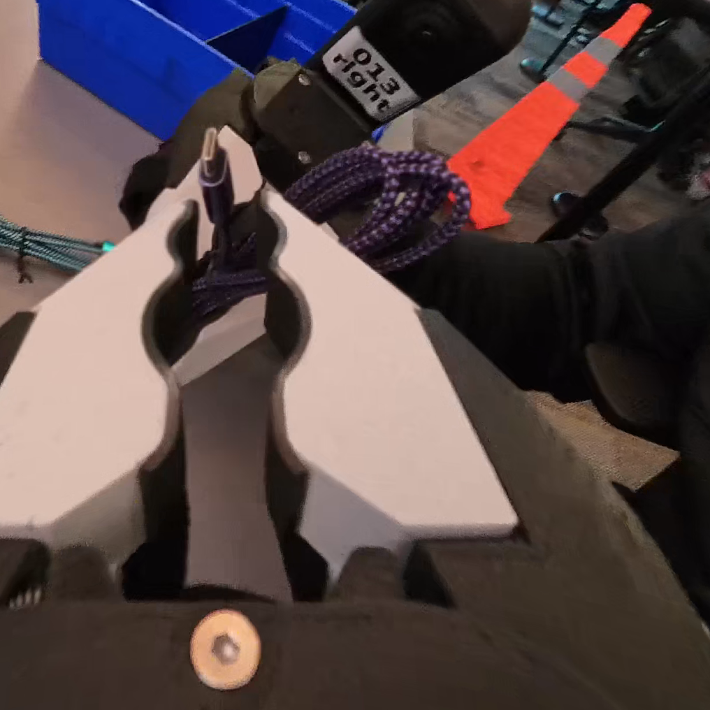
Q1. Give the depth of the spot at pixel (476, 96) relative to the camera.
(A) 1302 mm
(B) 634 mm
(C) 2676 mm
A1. C

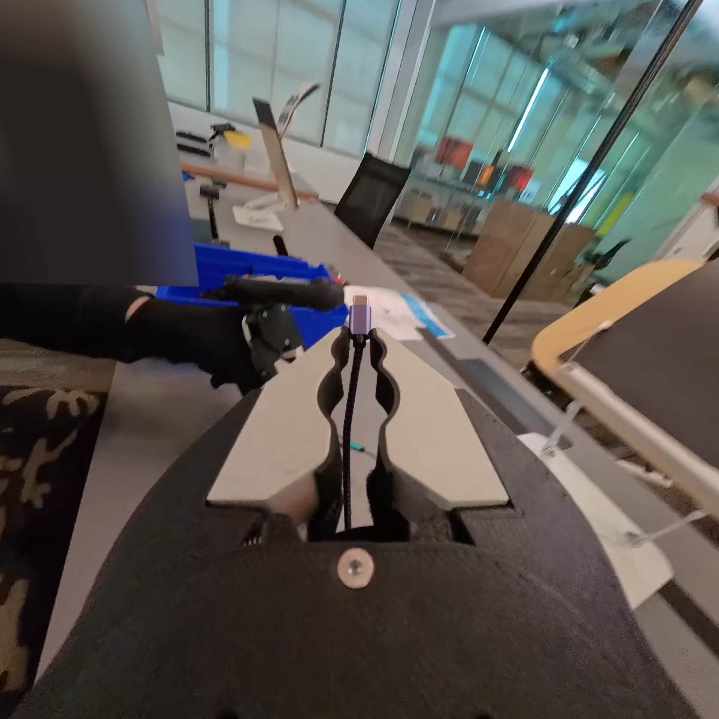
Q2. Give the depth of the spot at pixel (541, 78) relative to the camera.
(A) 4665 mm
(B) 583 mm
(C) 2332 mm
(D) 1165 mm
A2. A

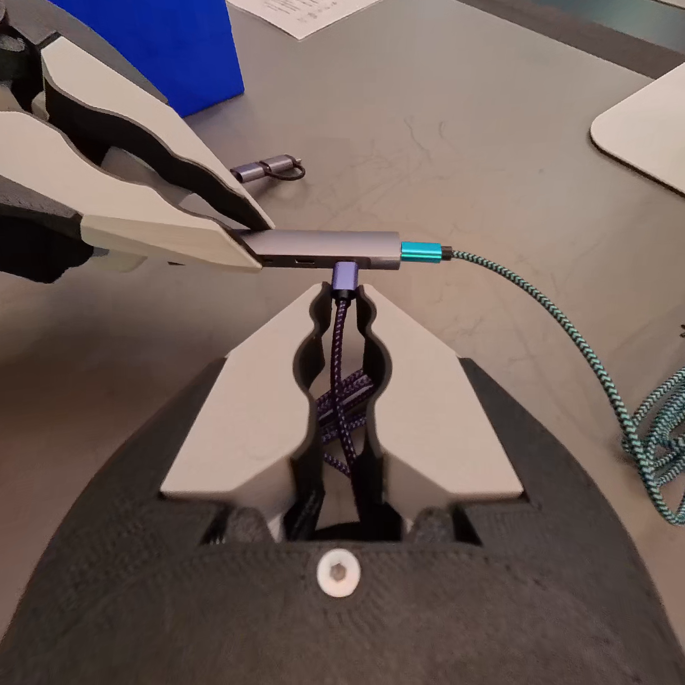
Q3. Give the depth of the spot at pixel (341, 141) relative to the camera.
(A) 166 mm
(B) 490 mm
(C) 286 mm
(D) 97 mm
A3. C

